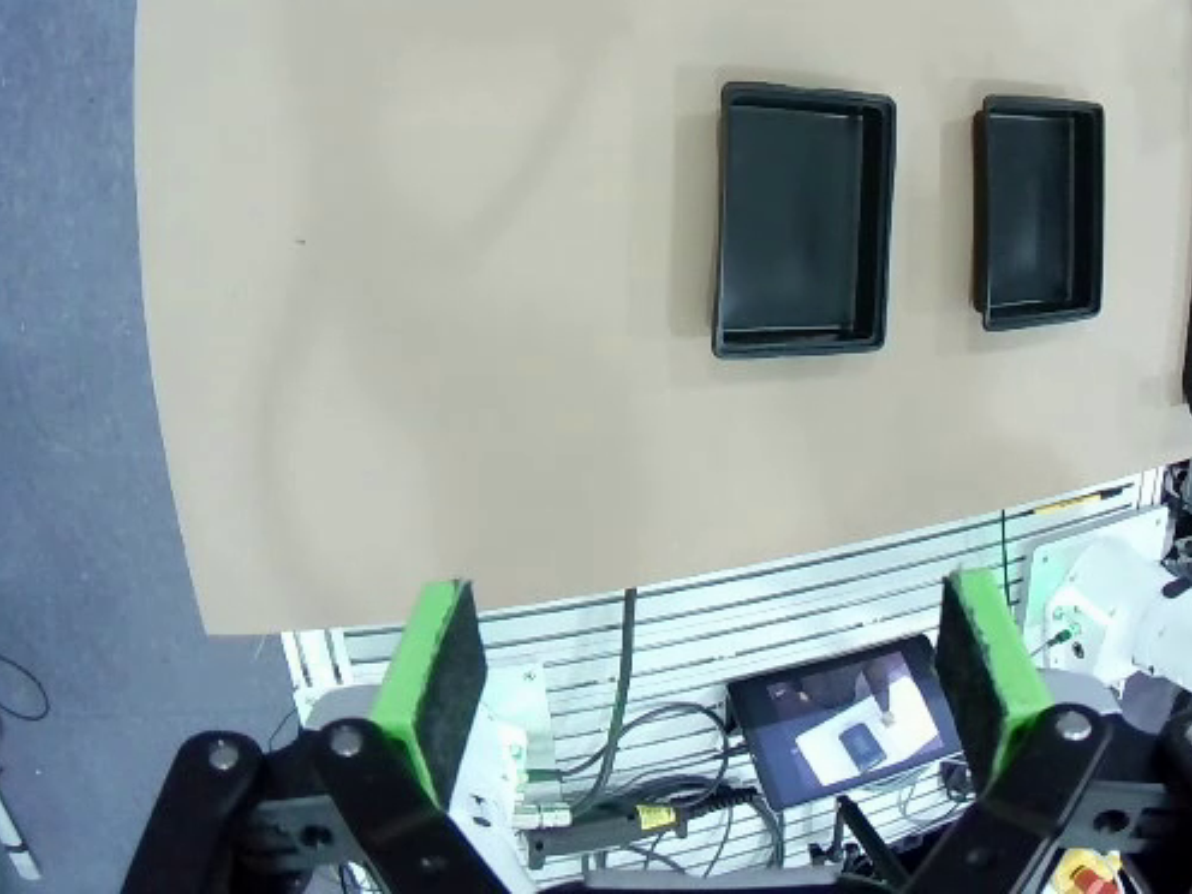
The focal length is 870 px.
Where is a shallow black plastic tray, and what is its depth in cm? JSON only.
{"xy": [808, 155], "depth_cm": 62.6}
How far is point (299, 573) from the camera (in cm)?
54.4
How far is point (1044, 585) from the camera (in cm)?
97.7
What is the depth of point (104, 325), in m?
1.193
